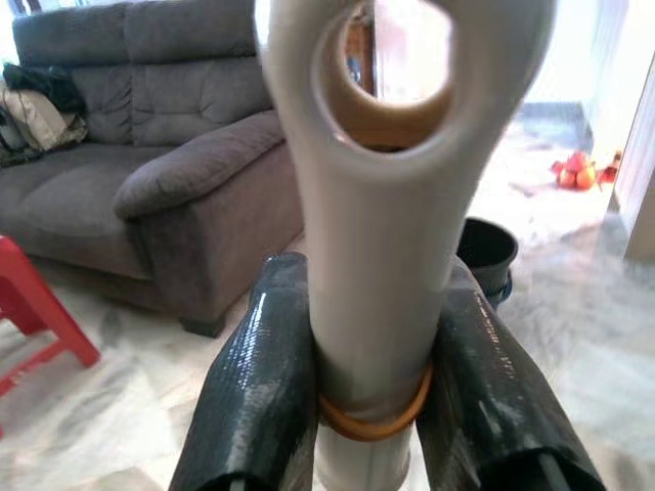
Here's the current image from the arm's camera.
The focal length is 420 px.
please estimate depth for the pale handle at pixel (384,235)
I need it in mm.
58 mm
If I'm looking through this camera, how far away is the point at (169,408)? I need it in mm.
1046 mm
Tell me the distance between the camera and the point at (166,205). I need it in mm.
962 mm
